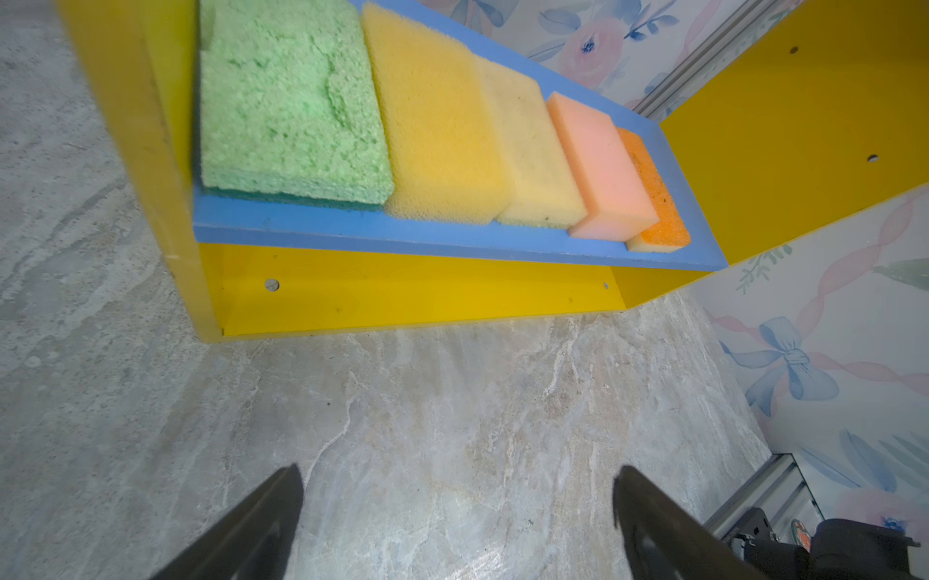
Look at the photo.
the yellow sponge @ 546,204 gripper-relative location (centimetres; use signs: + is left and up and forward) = (-5.8, 4.6, 14.1)
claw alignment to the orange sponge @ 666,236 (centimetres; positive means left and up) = (-17.8, 0.9)
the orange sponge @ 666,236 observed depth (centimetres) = 27.1
